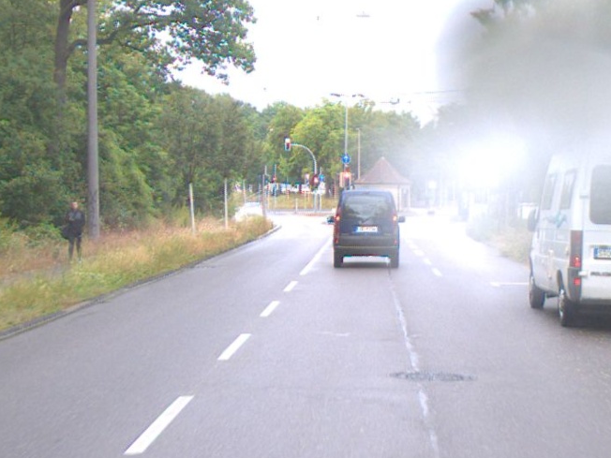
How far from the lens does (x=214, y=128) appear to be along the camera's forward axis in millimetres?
46931

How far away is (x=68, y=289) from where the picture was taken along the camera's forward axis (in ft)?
85.1

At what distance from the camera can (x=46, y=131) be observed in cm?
5610

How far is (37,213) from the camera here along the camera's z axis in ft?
164

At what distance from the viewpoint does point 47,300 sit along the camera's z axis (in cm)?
2426

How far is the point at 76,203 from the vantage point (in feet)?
182

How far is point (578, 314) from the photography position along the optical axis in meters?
20.4

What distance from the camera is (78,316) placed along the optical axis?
22449 millimetres

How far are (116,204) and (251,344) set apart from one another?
46.9 m

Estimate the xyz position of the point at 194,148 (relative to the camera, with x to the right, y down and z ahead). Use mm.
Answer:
(-3372, -2346, 46261)

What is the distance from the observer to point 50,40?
63156mm

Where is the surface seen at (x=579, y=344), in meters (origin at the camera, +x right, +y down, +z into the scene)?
(3.18, 1.28, 17.45)

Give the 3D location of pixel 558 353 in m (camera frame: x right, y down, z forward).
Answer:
(2.72, 1.28, 16.19)
